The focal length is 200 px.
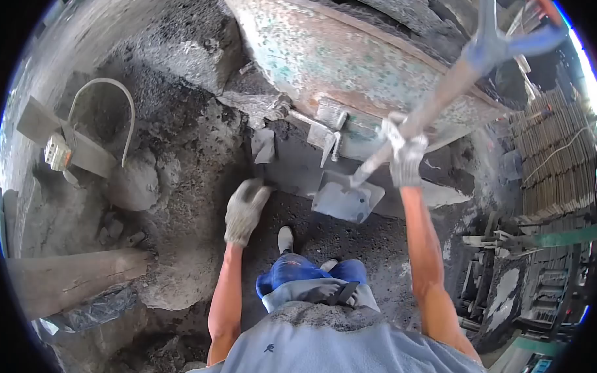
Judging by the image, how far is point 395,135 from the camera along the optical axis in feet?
1.05

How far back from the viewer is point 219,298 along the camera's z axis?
337 mm

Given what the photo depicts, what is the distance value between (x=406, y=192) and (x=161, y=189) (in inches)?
27.47

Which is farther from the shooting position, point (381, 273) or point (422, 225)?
point (381, 273)

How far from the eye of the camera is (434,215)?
4.081 ft

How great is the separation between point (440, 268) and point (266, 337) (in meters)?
0.34

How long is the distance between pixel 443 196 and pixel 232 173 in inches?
48.33

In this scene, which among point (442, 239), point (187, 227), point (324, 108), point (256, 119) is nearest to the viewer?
point (324, 108)

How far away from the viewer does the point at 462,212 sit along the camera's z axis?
133.2 centimetres

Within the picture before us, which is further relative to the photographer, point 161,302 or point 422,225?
point 161,302

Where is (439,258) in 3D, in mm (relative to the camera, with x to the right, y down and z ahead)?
(272, 142, 302)

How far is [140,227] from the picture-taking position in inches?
21.51

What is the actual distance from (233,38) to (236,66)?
0.12 metres

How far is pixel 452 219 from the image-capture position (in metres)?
1.31

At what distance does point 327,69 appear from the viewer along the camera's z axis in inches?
16.19

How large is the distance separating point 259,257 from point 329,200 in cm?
73.5

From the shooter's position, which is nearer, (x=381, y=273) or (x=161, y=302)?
(x=161, y=302)

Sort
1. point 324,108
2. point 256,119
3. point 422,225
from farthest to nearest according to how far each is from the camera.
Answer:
1. point 256,119
2. point 324,108
3. point 422,225

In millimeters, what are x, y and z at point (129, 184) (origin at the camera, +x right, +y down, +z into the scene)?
(-537, -4, 467)

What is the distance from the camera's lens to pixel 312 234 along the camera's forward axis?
134.2cm

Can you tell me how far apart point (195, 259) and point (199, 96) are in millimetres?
660

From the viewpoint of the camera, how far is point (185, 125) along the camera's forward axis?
0.58 m

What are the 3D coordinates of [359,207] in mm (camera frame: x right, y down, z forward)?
(249, 88, 794)
